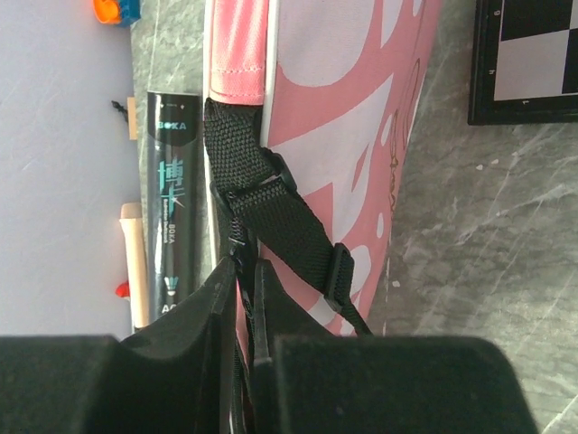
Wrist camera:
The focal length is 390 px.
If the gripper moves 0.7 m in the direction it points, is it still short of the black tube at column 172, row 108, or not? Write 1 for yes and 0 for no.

0

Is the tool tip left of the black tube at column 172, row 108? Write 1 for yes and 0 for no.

0

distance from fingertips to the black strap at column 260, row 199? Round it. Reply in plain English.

From the fingertips, the distance to the black strap at column 260, row 199 comes to 0.04 m.

